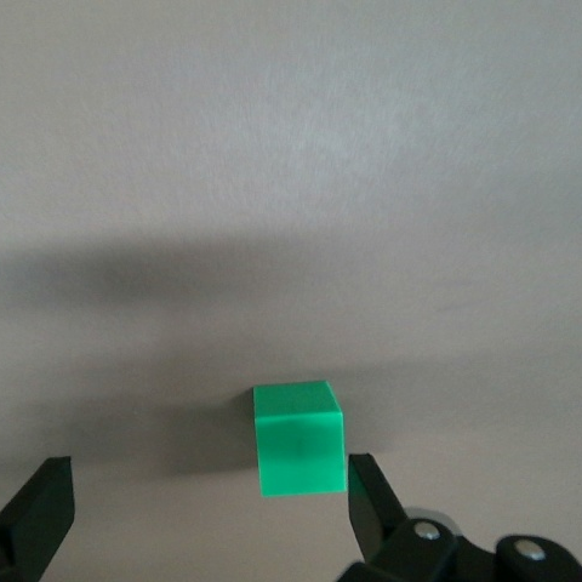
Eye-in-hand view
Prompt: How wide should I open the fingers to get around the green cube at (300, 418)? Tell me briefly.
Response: 34 mm, roughly.

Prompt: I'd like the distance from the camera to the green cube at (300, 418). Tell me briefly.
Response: Looks like 184 mm.

